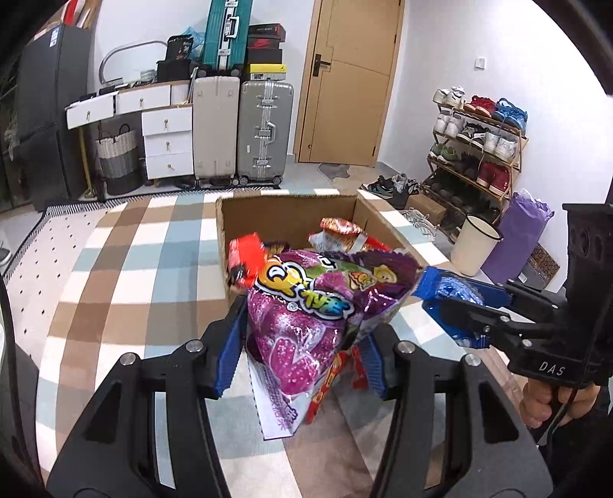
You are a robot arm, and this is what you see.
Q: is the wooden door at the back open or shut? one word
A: shut
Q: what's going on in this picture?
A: black and blue grippers are holding a shiny purple snack bag in front of an open cardboard box on a checkered tablecloth, with suitcases, a door and a shoe rack in the background.
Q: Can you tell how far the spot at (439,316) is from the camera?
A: 14.2 cm
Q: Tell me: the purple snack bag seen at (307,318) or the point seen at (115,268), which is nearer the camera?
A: The purple snack bag
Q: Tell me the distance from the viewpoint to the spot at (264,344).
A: 8.7 cm
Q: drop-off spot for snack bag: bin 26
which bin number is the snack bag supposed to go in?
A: it's supposed to go in bin 26.
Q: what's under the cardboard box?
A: a checkered tablecloth
